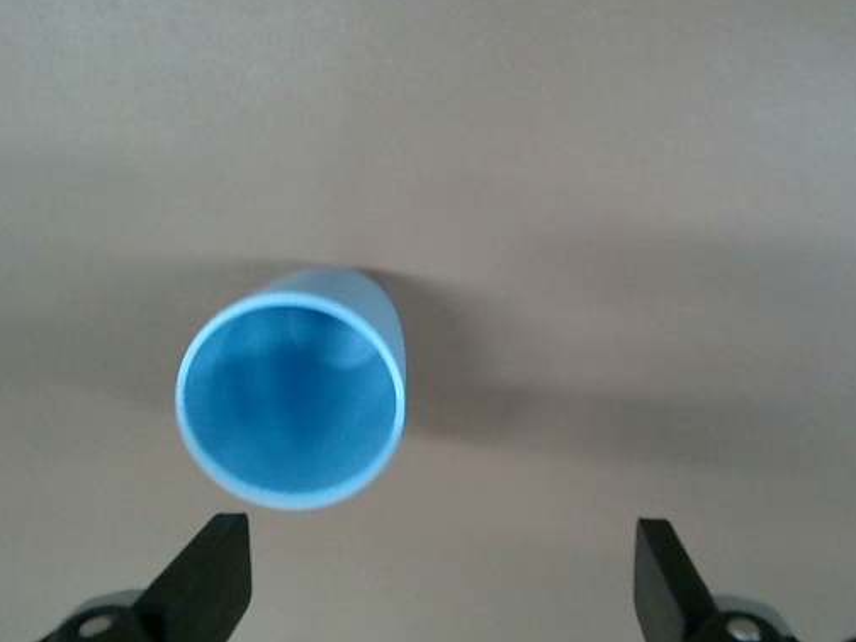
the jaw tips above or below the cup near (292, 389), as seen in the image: Below
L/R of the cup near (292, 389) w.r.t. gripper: Left
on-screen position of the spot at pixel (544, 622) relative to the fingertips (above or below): Below
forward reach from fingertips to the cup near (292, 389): 5.5 in
